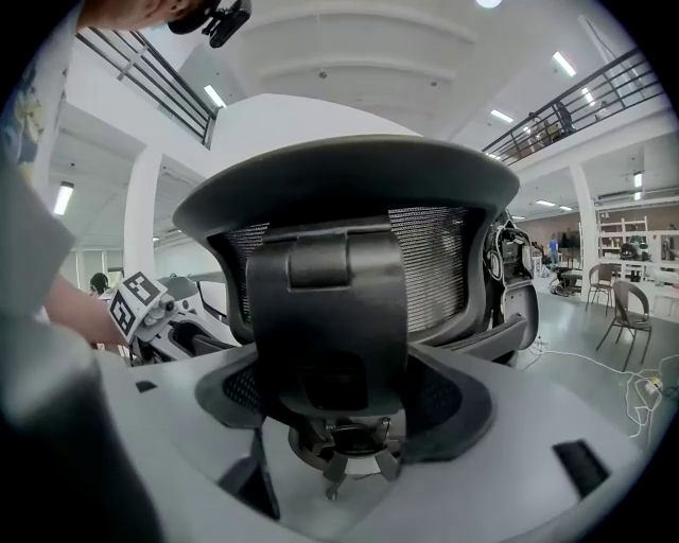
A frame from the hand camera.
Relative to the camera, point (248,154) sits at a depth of 1.56 m.
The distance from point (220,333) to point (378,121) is 2.81 m.
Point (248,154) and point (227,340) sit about 2.05 m from each other.
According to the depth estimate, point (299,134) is 1.53 m from the camera.
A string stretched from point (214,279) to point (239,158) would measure 1.54 m.
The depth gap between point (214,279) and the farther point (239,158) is 0.47 m.
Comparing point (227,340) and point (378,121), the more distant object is point (378,121).
